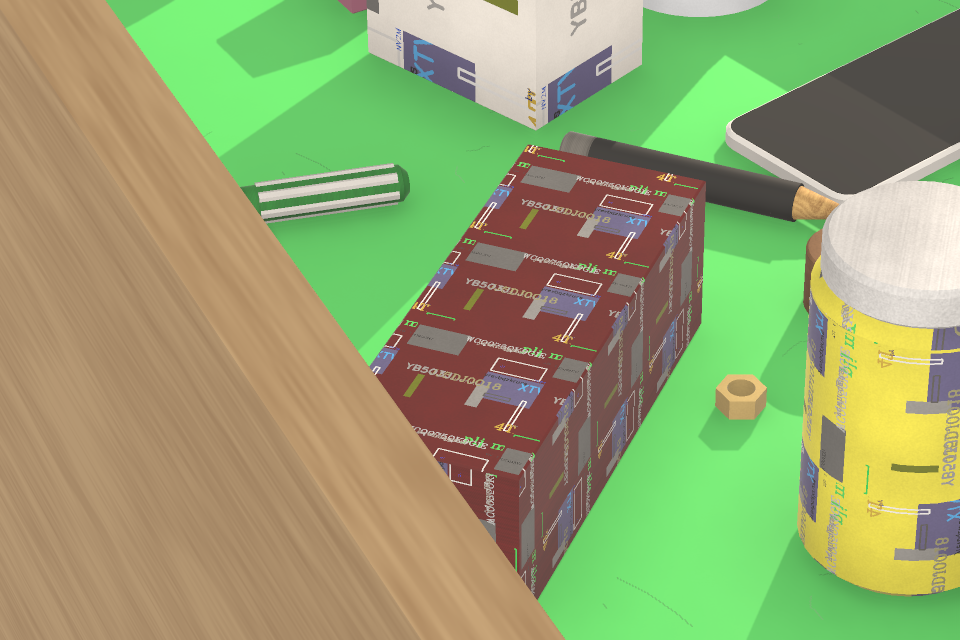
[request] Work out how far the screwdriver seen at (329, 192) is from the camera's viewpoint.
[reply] 4.3 ft
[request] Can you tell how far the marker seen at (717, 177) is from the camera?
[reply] 4.3 ft
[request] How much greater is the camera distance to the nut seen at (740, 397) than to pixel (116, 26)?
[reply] 1.8 ft
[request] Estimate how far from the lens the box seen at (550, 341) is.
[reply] 3.8 ft
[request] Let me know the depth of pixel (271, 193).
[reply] 4.3 ft
